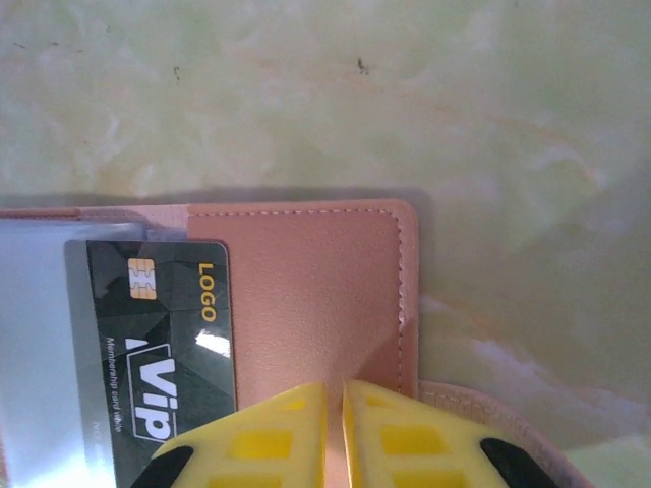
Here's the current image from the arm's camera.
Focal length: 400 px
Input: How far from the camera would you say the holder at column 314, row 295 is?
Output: ~0.096m
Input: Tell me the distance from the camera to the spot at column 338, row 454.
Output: ~0.099m
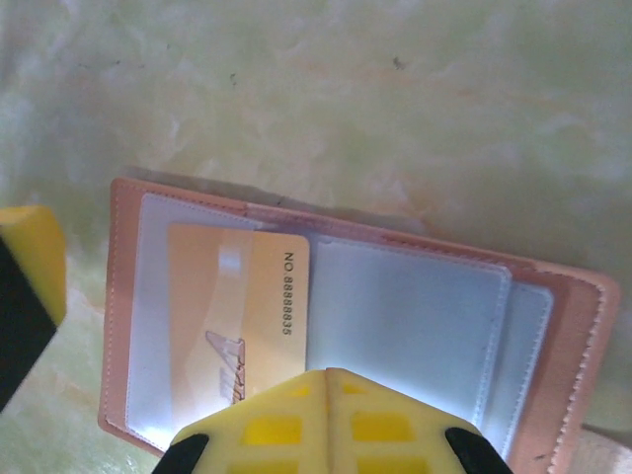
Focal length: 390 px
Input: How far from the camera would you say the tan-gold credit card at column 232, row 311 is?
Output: ~0.130m
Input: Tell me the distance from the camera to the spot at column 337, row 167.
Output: ~0.116m
